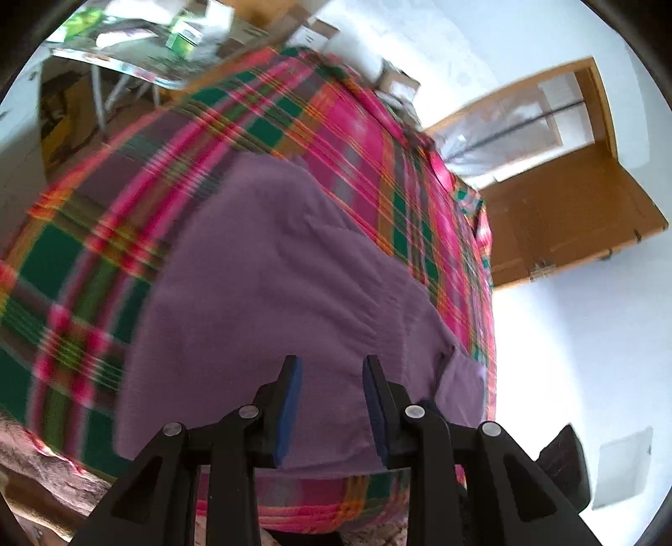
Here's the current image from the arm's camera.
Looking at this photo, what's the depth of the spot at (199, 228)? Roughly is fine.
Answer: ~12 cm
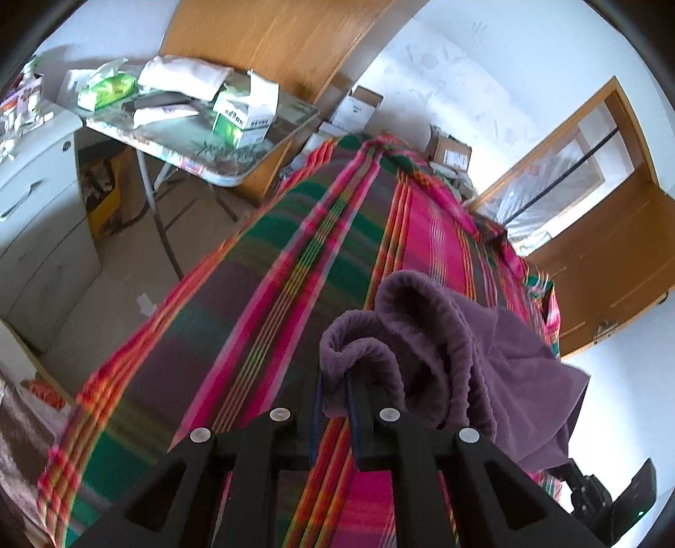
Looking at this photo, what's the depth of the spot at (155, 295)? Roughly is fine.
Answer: ~70 cm
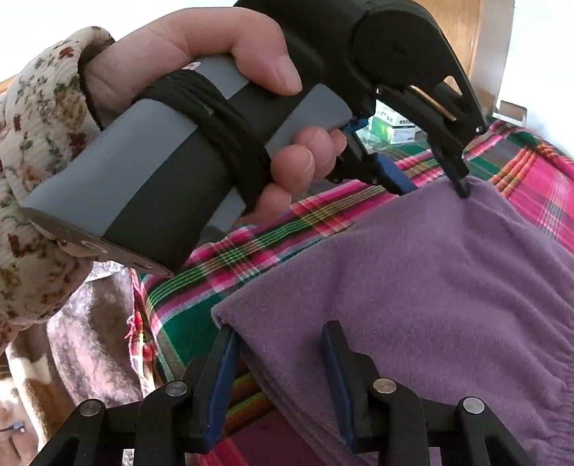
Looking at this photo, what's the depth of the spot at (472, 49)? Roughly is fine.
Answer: ~71 cm
